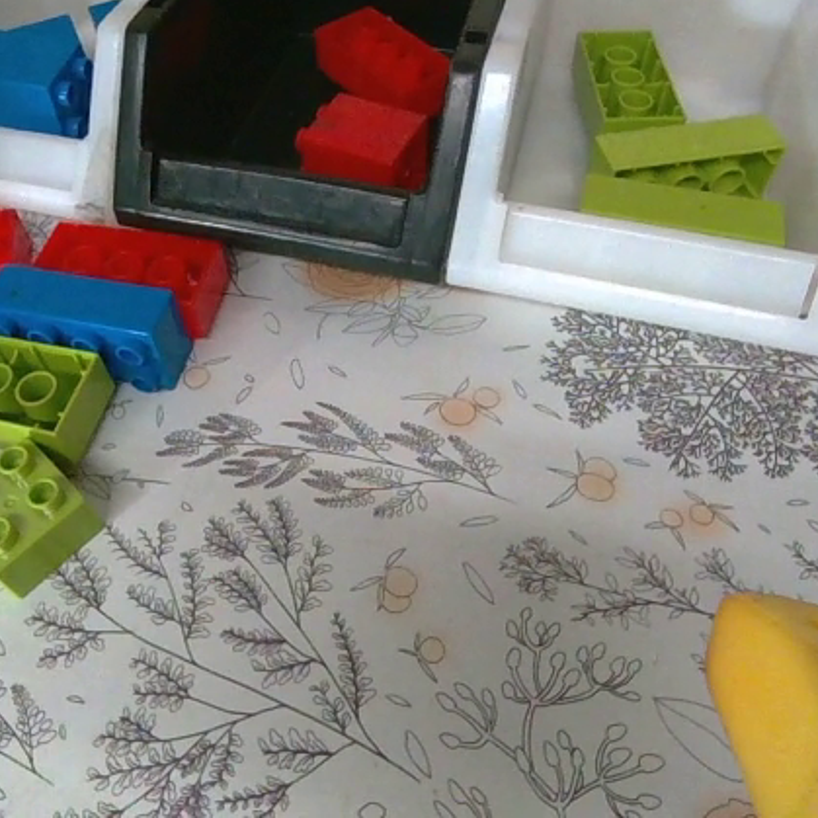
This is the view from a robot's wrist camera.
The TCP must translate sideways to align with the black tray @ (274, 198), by 1.9 centimetres left.
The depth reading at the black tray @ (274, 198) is 25.9 centimetres.
